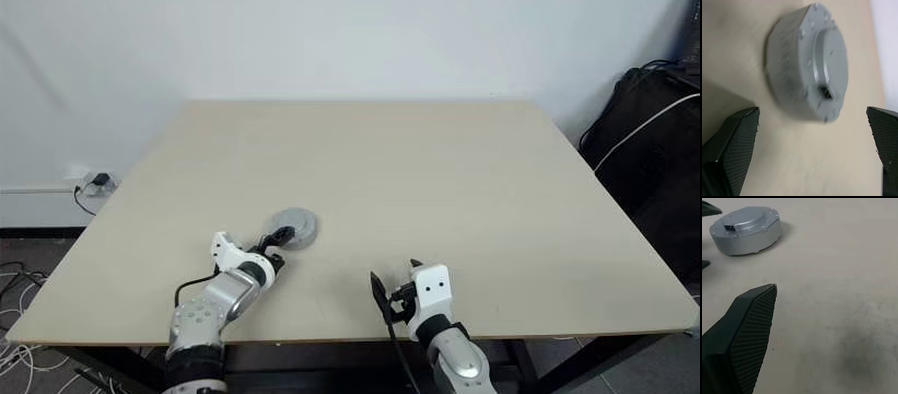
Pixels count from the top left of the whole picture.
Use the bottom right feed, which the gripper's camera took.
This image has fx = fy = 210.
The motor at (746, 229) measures 88 mm across.
